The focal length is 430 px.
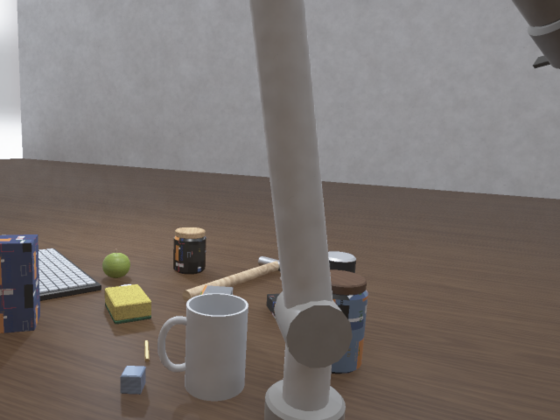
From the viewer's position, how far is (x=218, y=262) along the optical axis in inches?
45.97

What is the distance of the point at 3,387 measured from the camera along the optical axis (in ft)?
1.751

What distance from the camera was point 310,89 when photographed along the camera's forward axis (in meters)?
0.435

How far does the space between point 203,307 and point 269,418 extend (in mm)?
177

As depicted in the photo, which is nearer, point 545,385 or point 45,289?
point 545,385

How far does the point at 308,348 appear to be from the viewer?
45.7cm

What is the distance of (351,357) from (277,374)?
11.0cm

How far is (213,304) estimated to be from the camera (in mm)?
605

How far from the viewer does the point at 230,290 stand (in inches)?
29.03

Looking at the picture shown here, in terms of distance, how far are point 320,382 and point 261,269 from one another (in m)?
0.586

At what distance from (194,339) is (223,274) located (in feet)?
1.748

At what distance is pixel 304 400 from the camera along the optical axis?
0.480 metres

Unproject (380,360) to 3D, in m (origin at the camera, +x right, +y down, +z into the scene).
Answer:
(0.157, 0.237, 0.684)

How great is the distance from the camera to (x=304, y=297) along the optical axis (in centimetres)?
46.1

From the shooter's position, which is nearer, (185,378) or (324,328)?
(324,328)

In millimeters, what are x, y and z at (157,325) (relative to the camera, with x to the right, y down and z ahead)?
(-220, 206, 751)
